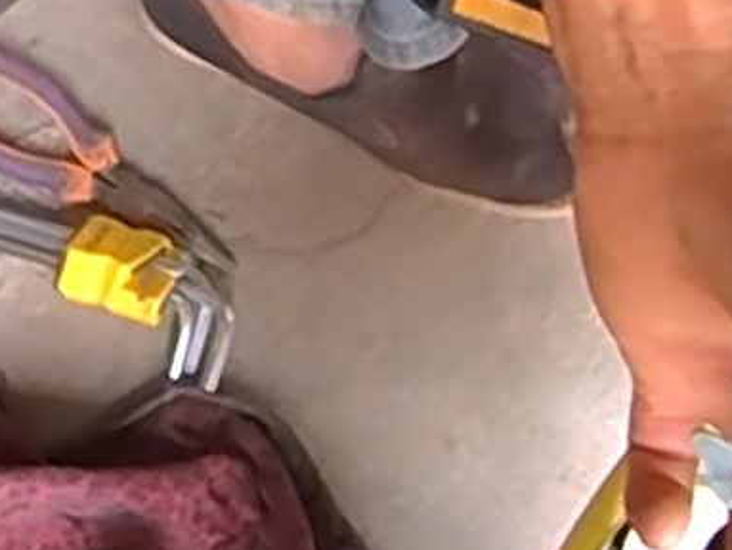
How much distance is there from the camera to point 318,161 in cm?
67.8

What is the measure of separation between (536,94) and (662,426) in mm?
350

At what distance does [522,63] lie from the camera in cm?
65.8

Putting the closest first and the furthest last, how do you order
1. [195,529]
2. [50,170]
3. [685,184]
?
1. [685,184]
2. [195,529]
3. [50,170]

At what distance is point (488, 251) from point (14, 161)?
9.81 inches

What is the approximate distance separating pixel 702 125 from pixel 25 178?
465 millimetres

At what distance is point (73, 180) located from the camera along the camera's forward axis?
0.65 m

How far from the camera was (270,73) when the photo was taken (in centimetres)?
62.5

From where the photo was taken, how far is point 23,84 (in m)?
0.66

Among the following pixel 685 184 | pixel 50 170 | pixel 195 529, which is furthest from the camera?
pixel 50 170

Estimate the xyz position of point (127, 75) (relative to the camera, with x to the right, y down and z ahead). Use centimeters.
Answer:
(-12.8, -10.7, 68.0)

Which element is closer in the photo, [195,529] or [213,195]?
[195,529]

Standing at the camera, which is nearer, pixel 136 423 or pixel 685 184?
pixel 685 184

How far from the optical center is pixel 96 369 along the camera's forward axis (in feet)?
2.10

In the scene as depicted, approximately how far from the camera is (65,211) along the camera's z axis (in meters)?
0.65

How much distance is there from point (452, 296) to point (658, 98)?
39.8 cm

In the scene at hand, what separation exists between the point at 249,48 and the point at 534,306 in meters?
0.19

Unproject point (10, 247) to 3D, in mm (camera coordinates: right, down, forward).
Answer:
(-179, -14, 635)

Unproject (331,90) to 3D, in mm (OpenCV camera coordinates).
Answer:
(-17, -89, 622)

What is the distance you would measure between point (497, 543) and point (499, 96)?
0.717 ft

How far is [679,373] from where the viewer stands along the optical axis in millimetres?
313

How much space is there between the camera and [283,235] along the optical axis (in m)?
0.66
